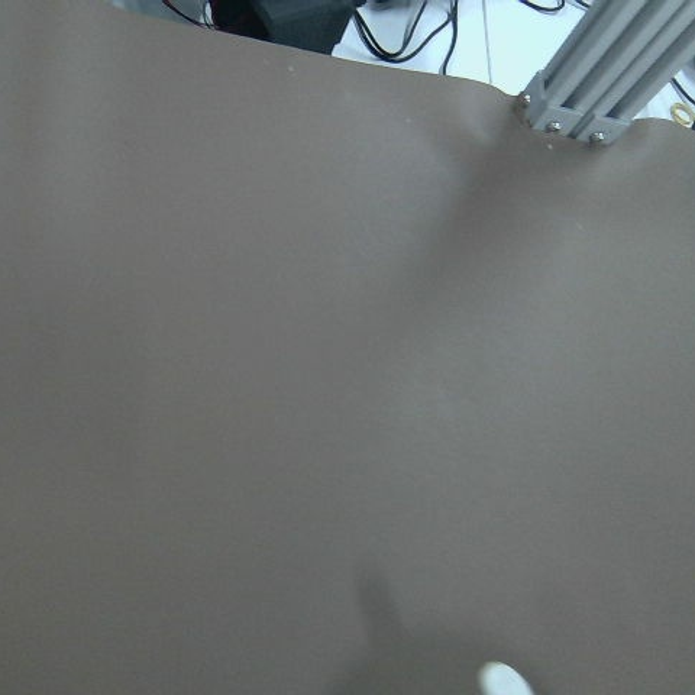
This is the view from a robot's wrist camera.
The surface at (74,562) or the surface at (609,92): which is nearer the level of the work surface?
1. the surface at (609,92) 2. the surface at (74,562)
2
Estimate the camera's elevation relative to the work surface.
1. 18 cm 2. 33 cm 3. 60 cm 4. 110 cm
2
